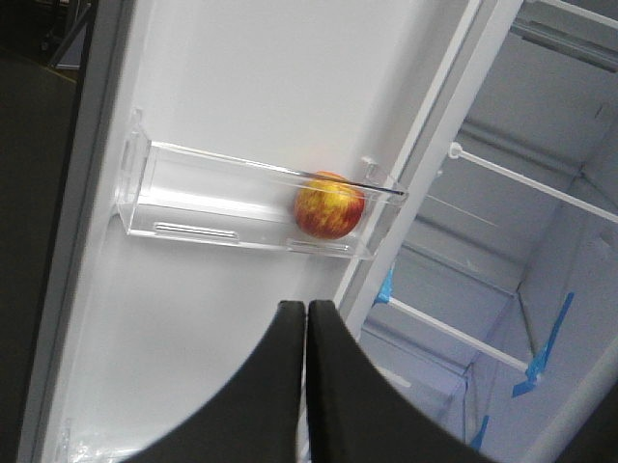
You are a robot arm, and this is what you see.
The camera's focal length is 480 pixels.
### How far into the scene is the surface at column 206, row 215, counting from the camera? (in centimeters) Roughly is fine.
47 cm from the camera.

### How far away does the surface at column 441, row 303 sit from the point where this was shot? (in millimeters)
Its depth is about 1253 mm.

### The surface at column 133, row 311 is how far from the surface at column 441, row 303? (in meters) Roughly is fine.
Best guess: 0.91 m.

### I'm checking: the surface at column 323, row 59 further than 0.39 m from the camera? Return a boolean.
true

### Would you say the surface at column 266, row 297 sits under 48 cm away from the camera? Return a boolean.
false

